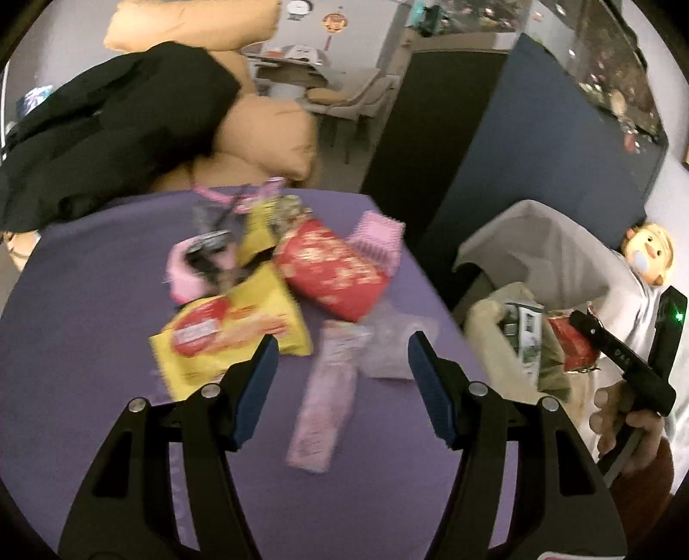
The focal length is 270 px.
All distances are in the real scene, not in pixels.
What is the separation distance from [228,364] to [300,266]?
90 mm

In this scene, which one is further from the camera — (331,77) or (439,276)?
(331,77)

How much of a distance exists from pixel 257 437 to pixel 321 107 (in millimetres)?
2072

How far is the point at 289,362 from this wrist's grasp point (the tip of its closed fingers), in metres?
0.08

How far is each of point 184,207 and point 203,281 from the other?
0.17 meters

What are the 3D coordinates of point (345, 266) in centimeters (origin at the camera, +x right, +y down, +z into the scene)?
(0.3, -0.6, 19.8)

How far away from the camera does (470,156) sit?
13.83 inches

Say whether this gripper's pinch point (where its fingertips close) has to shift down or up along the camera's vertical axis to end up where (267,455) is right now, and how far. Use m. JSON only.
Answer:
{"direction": "down", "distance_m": 0.079}

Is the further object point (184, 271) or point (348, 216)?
point (348, 216)

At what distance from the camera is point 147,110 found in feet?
1.07

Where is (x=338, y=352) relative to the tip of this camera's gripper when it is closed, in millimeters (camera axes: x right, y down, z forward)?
(-2, 20, 52)

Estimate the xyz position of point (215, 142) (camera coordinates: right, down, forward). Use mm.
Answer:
(-290, -305, 504)

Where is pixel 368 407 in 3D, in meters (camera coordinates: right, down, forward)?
(0.020, 0.097, 0.175)

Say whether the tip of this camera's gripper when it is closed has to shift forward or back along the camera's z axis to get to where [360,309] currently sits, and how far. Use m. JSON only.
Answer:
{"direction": "forward", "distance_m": 0.067}

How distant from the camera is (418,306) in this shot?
10.42 inches

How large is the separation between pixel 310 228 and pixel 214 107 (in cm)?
46.2

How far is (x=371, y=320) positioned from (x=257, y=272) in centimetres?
10.9

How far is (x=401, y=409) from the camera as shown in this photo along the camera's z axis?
17.8 centimetres

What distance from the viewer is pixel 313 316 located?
0.743 feet

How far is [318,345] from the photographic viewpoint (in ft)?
0.68

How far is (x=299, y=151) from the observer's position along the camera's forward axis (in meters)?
0.42

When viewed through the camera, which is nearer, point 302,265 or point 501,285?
point 302,265

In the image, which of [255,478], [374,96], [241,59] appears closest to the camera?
[255,478]

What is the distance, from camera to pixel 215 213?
30.1cm

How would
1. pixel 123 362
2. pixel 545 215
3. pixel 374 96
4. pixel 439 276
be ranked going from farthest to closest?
pixel 374 96, pixel 439 276, pixel 545 215, pixel 123 362

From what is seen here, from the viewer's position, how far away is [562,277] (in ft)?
0.98

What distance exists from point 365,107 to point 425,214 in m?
2.08
